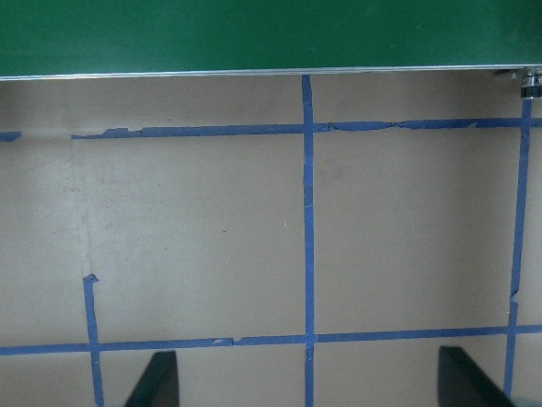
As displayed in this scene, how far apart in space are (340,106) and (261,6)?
0.448ft

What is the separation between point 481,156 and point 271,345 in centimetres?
32.1

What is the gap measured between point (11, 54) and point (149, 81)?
0.12 meters

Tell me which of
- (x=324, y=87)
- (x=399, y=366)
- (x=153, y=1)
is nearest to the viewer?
(x=153, y=1)

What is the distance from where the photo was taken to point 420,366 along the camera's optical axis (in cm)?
50.7

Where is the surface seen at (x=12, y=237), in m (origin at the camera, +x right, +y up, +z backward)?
(-0.284, -0.037, -0.470)

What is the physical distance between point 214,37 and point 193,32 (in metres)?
0.02

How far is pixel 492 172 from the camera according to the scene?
472mm

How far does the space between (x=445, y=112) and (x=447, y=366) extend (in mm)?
381

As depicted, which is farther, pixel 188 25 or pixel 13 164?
pixel 13 164

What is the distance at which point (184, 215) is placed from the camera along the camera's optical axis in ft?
1.54

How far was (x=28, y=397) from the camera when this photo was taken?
19.73 inches

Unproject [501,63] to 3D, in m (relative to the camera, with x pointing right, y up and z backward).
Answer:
(0.207, 0.125, -0.379)

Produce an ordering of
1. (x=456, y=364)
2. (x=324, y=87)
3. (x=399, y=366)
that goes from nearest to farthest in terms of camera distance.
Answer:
1. (x=456, y=364)
2. (x=324, y=87)
3. (x=399, y=366)

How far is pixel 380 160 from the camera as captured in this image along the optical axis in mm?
467

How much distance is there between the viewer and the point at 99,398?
1.652 ft

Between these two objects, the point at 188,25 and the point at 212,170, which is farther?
the point at 212,170

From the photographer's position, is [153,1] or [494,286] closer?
[153,1]

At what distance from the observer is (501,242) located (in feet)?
1.59

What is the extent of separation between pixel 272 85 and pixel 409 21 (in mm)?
147

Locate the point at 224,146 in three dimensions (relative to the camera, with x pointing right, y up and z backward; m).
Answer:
(-0.051, 0.061, -0.459)

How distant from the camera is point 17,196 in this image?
0.46 meters

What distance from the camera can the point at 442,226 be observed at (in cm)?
48.0
